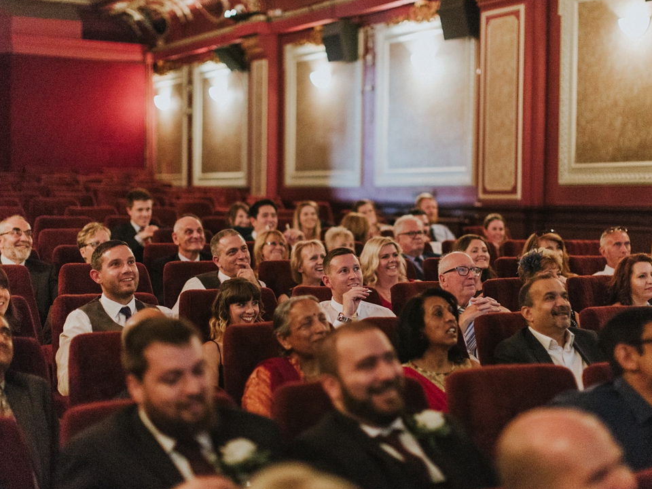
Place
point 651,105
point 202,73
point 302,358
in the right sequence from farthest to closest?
point 202,73
point 651,105
point 302,358

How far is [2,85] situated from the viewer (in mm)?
14614

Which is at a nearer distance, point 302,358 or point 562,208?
point 302,358

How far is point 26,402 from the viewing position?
231 centimetres

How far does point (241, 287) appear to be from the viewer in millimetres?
2978

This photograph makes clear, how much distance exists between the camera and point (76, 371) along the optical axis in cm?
243

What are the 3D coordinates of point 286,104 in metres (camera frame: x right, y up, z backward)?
(-0.49, 1.74, -10.92)

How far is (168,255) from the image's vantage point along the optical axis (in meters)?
4.95

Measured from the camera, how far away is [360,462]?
1592mm

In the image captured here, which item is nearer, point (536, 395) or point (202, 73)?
point (536, 395)

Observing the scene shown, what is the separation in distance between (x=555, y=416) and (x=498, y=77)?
6.68 meters

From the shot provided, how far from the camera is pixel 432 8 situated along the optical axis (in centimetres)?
843

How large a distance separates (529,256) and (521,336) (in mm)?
1128

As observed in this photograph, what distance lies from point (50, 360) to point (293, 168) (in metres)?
7.72

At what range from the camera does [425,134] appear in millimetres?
8773

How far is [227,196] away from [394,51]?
3.15m

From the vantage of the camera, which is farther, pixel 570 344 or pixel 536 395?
pixel 570 344

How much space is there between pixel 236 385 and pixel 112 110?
1321 centimetres

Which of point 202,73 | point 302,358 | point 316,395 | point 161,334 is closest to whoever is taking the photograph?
point 161,334

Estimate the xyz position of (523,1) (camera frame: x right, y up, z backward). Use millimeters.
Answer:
(1647, 2027, -7248)

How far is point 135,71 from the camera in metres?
14.9

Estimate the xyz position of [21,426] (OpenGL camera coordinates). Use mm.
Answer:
(-781, -466, -2272)

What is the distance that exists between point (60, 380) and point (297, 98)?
8122mm
